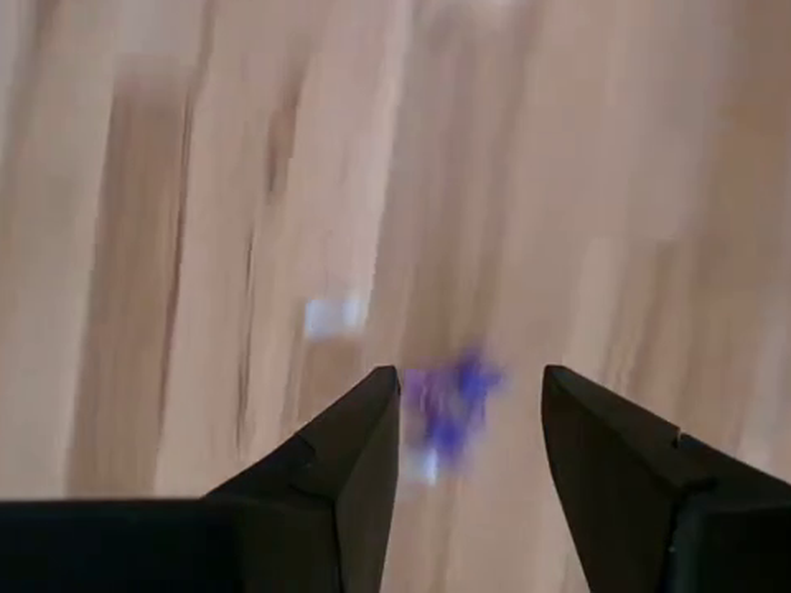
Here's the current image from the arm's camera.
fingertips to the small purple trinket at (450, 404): 13 centimetres
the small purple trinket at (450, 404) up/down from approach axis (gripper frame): 7 centimetres down
